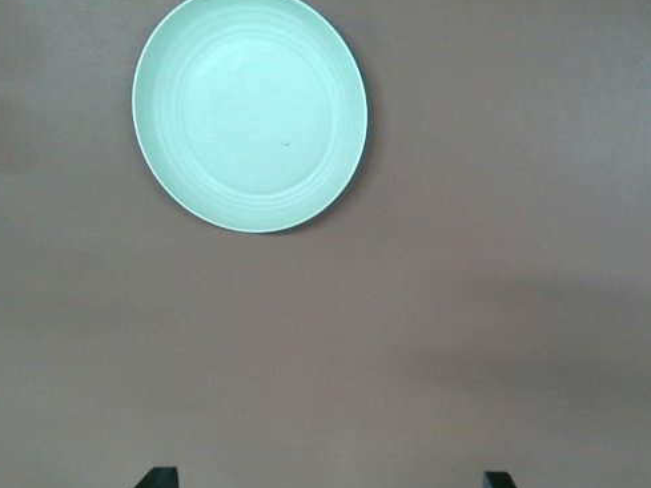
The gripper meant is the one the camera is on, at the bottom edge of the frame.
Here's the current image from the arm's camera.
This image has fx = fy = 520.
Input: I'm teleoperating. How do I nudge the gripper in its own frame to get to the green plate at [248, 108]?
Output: 105 millimetres to the left, 201 millimetres up, 369 millimetres forward
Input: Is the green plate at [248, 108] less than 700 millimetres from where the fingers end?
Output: yep
